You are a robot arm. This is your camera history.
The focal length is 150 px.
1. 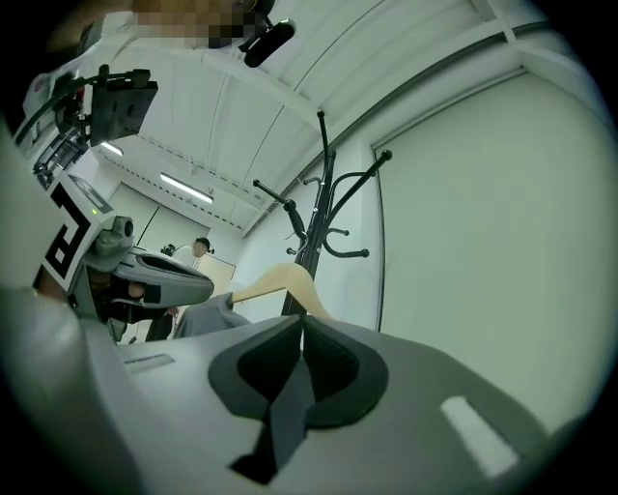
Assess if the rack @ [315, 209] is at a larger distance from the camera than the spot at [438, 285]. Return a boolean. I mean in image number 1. false
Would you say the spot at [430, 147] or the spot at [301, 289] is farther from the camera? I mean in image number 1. spot at [430, 147]
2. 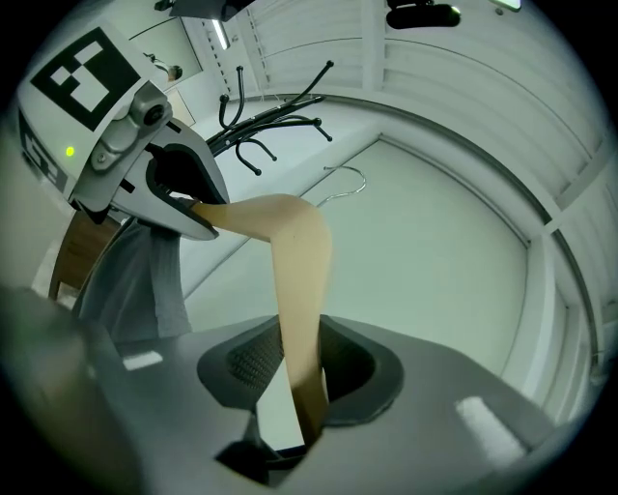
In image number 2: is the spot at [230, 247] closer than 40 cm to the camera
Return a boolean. false
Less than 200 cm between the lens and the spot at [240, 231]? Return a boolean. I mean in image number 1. false
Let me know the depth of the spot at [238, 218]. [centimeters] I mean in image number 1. 353.4
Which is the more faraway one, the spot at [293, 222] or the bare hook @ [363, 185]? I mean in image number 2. bare hook @ [363, 185]
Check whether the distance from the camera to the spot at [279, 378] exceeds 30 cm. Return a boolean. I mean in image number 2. true
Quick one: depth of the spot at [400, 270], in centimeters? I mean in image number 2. 56.2
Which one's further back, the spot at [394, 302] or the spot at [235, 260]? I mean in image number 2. spot at [235, 260]
